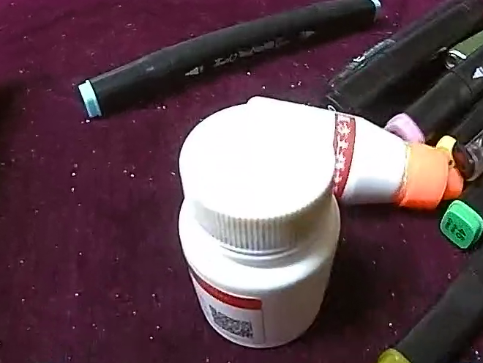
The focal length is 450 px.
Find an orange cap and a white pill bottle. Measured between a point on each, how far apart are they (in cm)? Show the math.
Orange cap: at (429, 169), depth ≈ 12.5 cm
White pill bottle: at (257, 215), depth ≈ 7.1 cm
Offset in the image plane ≈ 5.2 cm
Depth offset = 12.5 - 7.1 = 5.4 cm
Total distance = √(offset in the image plane² + depth offset²) = √(5.2² + 5.4²) = 7.5 cm
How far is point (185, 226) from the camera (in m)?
0.09
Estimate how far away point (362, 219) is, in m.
0.14
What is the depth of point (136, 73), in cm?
15.9
